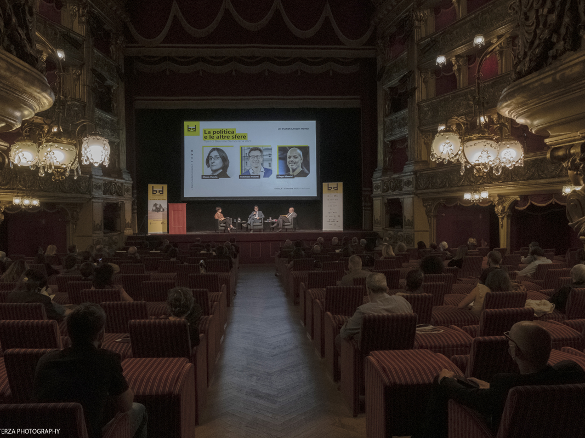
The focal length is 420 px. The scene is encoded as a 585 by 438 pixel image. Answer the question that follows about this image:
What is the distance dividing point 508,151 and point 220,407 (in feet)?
13.5

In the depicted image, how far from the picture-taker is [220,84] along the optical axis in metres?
15.0

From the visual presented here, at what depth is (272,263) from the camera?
1320 centimetres

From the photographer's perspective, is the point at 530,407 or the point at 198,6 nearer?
the point at 530,407

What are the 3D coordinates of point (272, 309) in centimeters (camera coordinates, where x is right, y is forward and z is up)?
(-32, 655, -143)

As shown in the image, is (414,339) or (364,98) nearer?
(414,339)

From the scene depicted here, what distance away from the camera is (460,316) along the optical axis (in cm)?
382

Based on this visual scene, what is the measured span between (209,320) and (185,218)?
1232cm

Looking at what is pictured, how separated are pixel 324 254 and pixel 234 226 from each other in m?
9.08

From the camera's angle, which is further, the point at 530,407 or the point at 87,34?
the point at 87,34

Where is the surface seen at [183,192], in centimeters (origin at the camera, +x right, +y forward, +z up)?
(-414, 1567, 98)

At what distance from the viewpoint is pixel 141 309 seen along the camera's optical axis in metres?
3.30

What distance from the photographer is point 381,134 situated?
1524 cm

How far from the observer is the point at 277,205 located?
1682 cm

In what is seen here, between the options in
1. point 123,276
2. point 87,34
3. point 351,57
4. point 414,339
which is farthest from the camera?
point 351,57

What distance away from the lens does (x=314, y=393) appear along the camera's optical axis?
3.34m

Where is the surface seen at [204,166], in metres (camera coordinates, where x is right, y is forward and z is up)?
(-3.34, 15.65, 2.00)

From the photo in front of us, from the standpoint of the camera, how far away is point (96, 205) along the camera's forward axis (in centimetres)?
1205

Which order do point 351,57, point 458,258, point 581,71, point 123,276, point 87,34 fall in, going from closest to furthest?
point 581,71 → point 123,276 → point 458,258 → point 87,34 → point 351,57

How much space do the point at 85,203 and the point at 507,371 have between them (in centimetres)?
1196

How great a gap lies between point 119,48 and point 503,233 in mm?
13208

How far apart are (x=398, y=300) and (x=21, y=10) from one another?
2690mm

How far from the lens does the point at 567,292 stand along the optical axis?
12.1 feet
